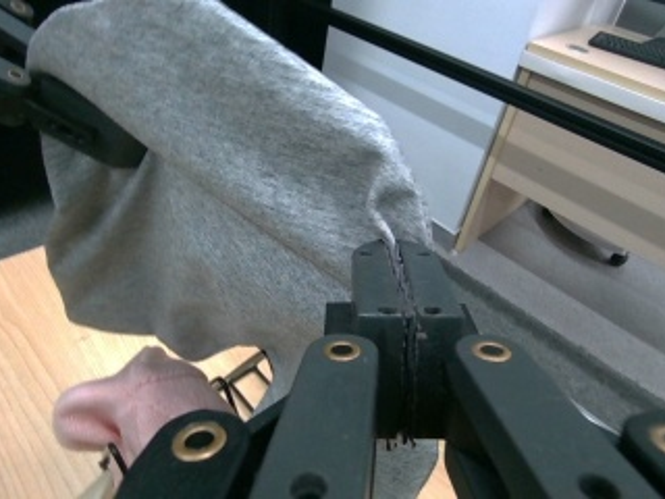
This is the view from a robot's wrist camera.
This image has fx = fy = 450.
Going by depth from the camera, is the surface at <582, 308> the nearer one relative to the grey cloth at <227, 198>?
No
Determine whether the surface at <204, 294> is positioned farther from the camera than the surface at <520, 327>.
No
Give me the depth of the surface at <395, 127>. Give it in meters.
1.59
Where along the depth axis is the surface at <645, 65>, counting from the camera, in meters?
1.14
